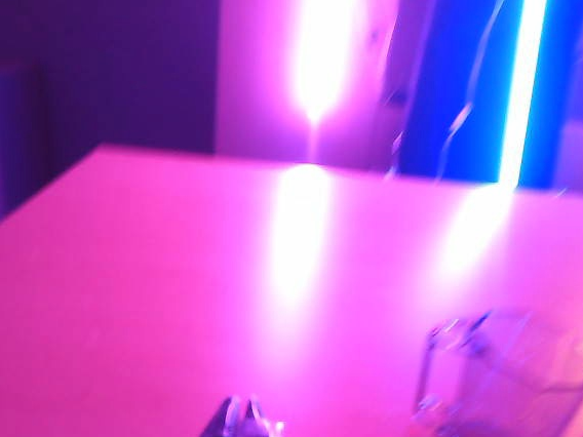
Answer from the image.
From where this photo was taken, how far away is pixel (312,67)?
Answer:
1496 mm
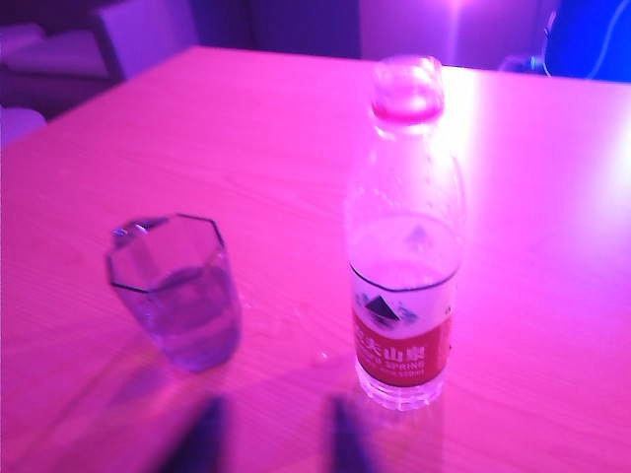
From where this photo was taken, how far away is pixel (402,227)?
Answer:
215 mm
